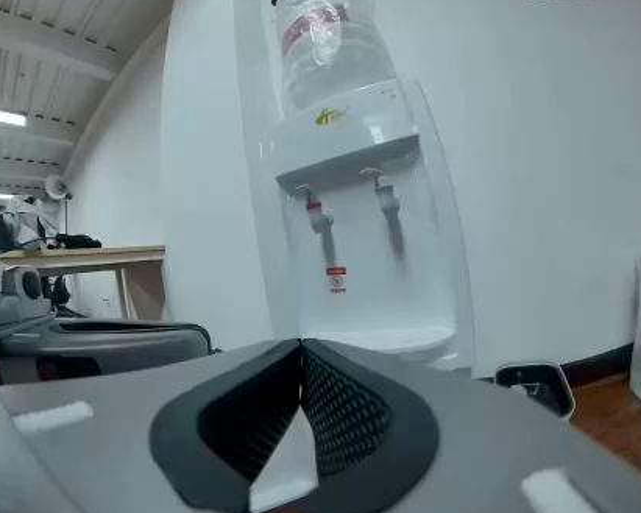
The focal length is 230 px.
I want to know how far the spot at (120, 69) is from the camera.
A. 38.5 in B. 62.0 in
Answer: B.
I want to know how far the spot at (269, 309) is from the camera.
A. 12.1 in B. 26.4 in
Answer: B.
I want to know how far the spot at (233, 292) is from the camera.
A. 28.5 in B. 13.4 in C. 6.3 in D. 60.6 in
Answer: A.
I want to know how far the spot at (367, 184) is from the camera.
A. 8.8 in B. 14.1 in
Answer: B.
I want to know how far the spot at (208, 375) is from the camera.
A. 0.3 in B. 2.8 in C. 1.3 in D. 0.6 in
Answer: B.
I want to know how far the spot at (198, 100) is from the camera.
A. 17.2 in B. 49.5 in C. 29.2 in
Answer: C.
